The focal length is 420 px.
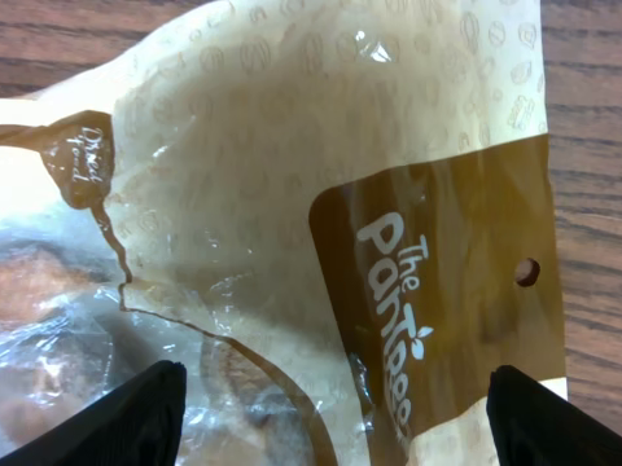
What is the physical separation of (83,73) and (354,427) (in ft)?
0.38

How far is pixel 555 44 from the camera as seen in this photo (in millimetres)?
94

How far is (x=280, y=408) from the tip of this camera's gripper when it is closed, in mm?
28

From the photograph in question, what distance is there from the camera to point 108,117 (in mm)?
102

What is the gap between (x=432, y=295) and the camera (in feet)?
0.34

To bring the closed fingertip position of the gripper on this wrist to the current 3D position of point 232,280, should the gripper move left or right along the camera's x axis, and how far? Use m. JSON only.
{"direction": "left", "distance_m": 0.026}

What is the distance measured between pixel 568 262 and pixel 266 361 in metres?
0.09

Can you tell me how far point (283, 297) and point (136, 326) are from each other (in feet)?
0.13

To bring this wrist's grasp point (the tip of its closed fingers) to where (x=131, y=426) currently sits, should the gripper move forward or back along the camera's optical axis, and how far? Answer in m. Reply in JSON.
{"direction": "back", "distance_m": 0.020}

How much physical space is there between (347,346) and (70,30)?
10.2 cm

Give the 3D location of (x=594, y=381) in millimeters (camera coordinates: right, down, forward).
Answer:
(82, 43, 116)

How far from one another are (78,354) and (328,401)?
67 mm

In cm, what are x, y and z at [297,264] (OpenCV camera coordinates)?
(-0.3, 0.8, 10.7)

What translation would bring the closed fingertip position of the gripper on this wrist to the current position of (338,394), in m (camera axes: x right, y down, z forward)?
(0.001, 0.009, 0.018)

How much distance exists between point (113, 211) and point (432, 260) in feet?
0.26

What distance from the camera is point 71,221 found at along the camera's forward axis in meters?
0.11

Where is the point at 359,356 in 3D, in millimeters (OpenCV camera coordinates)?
(13, 32, 109)

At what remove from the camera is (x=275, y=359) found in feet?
0.37

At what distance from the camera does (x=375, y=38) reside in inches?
3.67

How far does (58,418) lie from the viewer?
11.7 cm

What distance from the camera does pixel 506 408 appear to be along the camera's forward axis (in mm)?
83

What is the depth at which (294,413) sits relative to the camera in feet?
0.38
